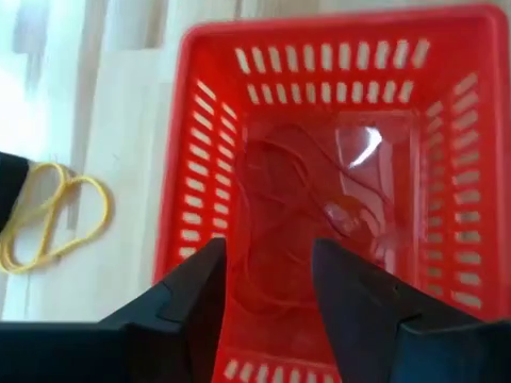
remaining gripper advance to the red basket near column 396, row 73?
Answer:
Approx. 5.5 cm
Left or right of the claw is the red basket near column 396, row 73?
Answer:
Right
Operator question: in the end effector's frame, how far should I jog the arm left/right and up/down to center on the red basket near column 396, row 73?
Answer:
Right 5.4 cm / up 5.4 cm
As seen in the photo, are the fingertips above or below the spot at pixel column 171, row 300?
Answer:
Above
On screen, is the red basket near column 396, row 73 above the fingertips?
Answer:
Yes
